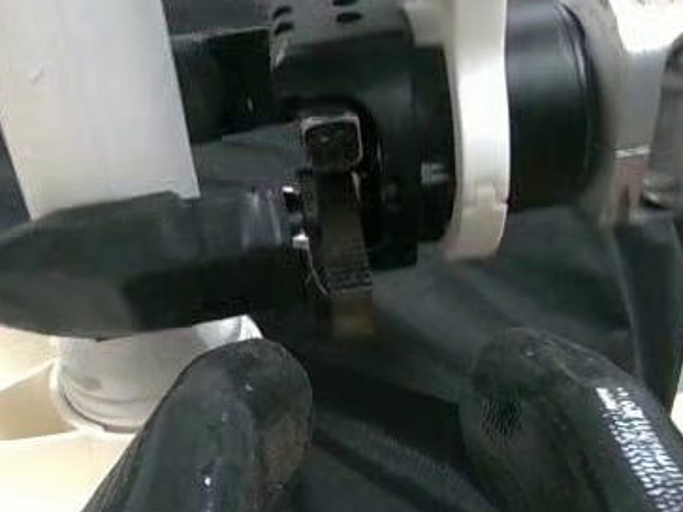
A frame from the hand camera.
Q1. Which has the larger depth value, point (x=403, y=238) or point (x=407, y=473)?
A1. point (x=407, y=473)

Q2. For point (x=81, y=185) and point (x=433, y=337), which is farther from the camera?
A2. point (x=433, y=337)

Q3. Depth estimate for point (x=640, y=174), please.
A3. 16.6 cm

